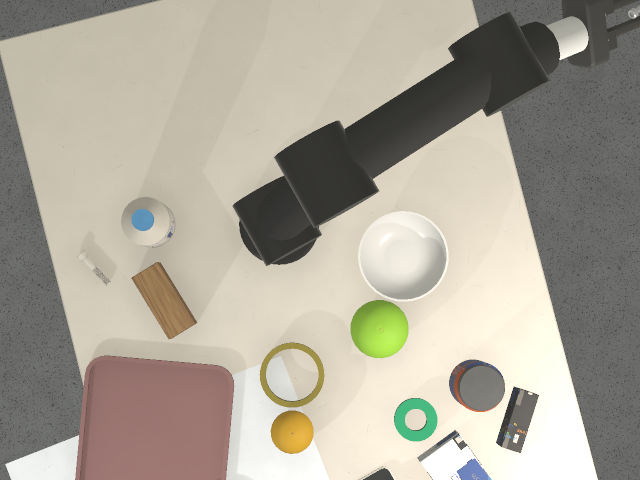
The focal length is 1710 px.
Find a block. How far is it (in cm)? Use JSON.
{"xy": [164, 300], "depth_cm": 242.3}
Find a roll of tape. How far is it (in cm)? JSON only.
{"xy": [277, 398], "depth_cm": 244.9}
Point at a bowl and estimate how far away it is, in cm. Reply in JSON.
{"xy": [403, 256], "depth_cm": 247.7}
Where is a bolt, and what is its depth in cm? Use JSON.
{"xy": [93, 267], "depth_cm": 246.7}
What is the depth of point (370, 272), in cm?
246.0
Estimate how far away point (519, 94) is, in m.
2.01
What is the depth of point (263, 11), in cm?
249.4
